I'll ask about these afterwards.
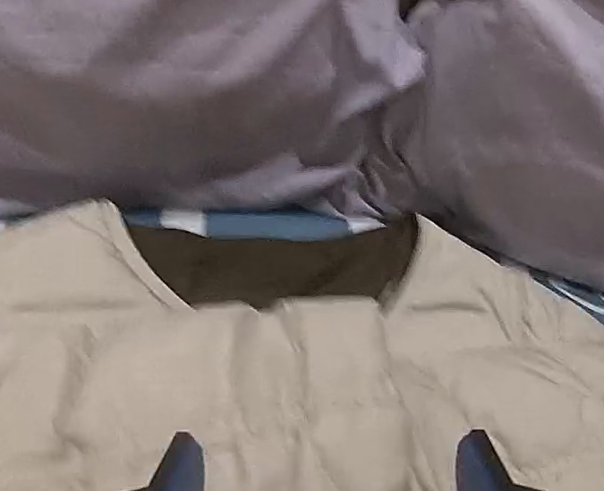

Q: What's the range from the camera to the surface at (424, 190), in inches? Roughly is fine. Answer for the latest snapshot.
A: 16
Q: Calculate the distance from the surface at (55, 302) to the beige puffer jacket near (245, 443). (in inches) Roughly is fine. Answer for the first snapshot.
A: 5
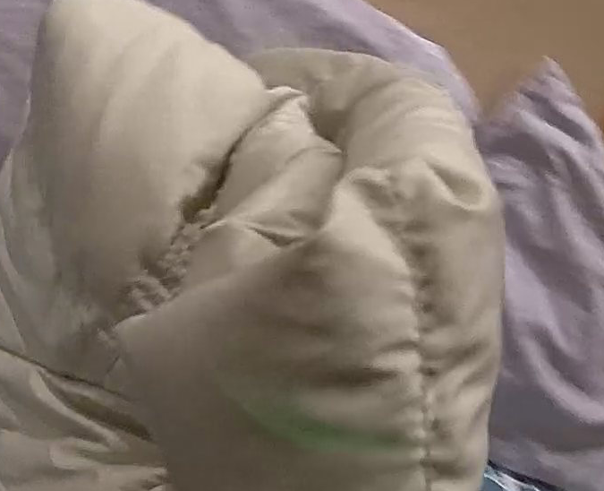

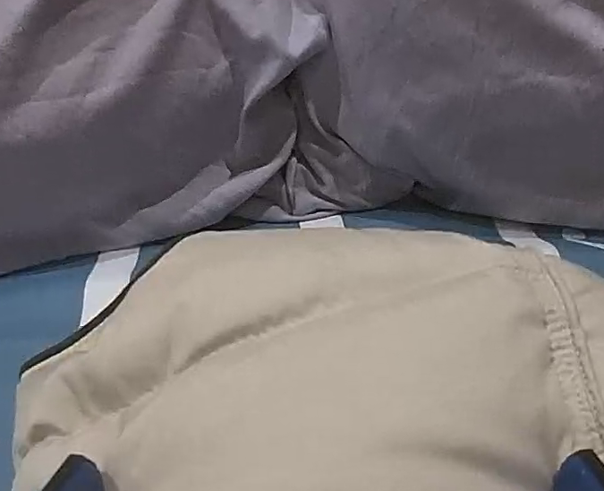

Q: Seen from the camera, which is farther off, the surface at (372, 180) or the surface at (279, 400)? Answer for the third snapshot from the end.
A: surface at (372, 180)
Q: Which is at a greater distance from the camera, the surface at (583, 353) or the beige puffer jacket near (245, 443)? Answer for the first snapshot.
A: surface at (583, 353)
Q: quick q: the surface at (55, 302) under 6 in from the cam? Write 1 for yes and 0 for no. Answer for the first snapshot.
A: 0
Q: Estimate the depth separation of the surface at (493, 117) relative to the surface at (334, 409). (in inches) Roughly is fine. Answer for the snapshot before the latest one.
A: 19
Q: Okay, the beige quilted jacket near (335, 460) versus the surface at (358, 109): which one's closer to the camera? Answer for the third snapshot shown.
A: beige quilted jacket near (335, 460)
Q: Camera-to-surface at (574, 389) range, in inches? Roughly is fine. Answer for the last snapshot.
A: 5
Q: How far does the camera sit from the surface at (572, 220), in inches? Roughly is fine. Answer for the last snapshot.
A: 14
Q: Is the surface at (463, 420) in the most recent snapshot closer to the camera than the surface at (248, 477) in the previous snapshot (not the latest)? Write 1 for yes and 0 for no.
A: 0
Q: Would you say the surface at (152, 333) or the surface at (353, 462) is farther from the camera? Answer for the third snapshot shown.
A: surface at (152, 333)
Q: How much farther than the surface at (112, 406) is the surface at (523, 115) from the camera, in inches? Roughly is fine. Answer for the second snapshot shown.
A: 16
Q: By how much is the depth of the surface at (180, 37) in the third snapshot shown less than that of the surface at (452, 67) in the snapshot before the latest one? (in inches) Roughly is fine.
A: 9
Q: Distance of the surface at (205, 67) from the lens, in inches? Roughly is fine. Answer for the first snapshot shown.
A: 12
